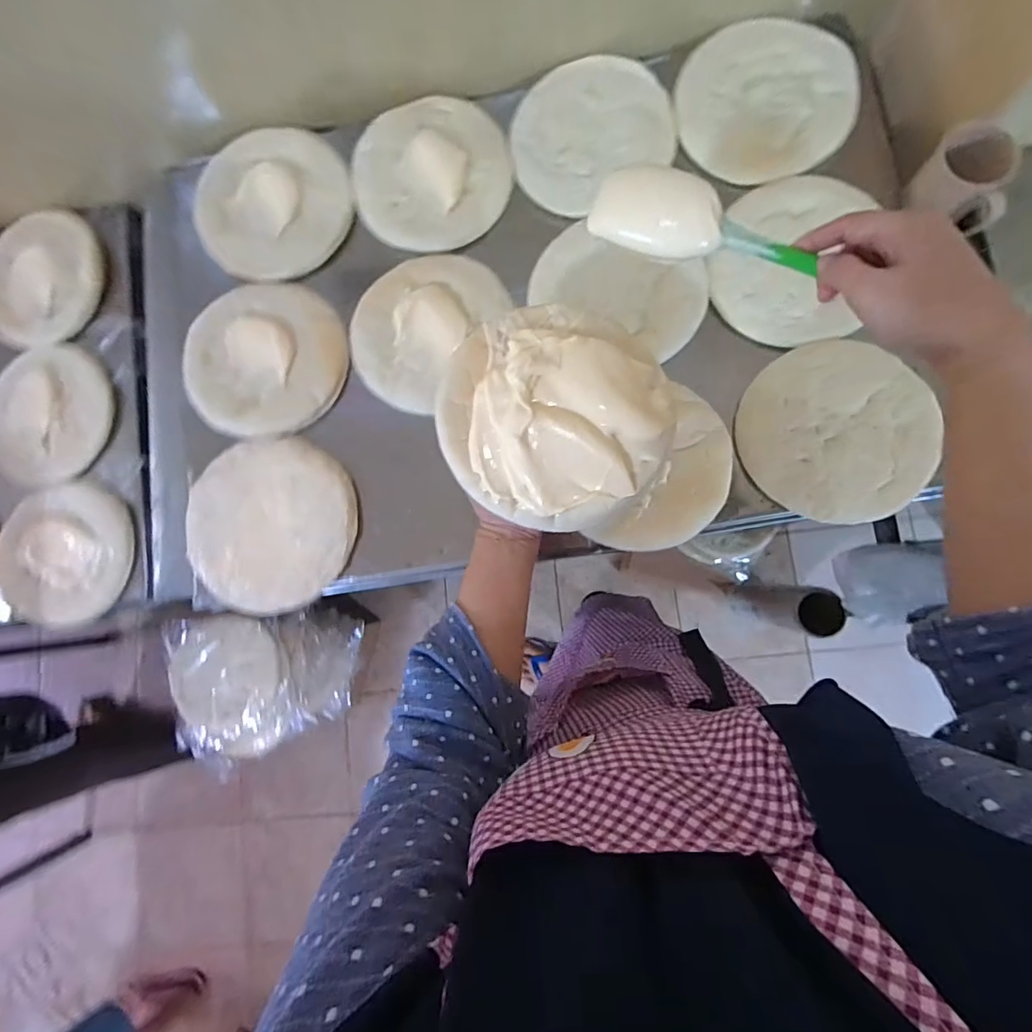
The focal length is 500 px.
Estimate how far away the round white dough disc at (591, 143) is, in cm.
63.0
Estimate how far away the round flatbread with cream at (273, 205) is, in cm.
64.5
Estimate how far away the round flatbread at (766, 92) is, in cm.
61.4
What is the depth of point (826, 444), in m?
0.542
